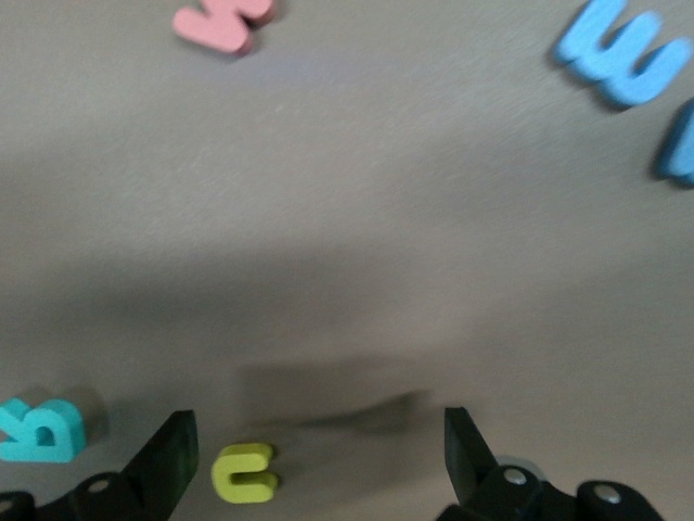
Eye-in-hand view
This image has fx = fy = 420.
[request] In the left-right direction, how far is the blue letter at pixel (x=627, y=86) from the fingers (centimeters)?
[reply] Right by 10.3 centimeters.
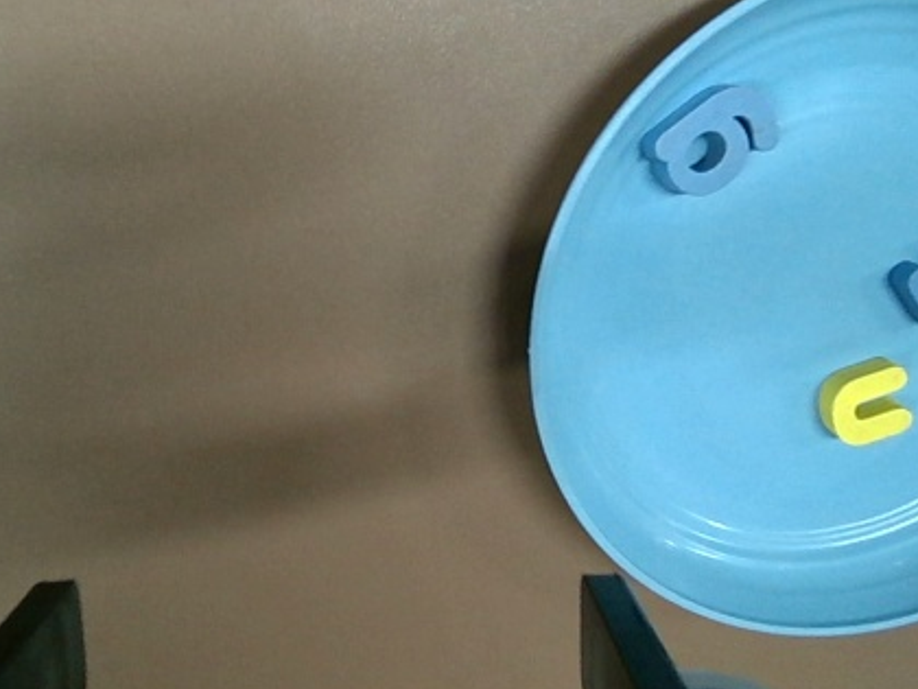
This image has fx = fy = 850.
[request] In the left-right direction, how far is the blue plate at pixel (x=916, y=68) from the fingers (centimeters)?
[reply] Right by 15.6 centimeters.
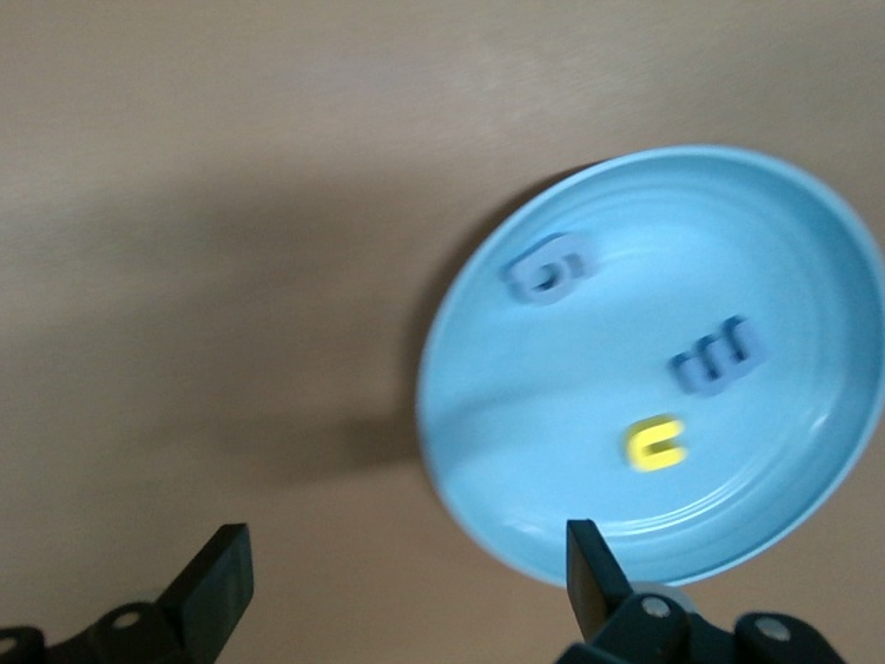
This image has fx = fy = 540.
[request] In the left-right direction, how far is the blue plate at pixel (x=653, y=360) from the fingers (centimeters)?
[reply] Right by 10.4 centimeters.
